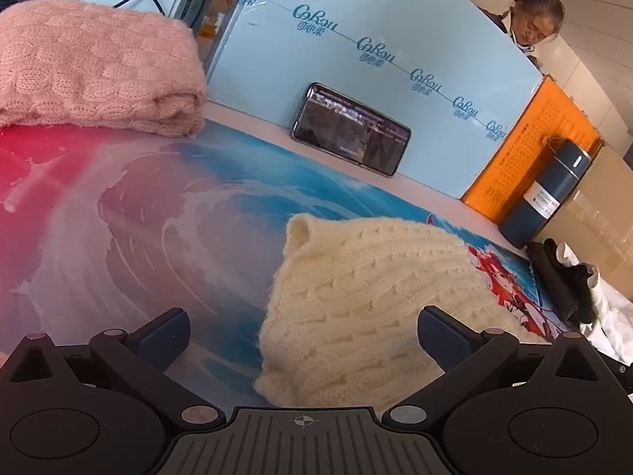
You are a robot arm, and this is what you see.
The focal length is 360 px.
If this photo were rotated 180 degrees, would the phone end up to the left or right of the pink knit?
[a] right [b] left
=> b
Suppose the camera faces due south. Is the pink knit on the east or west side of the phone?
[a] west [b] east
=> b
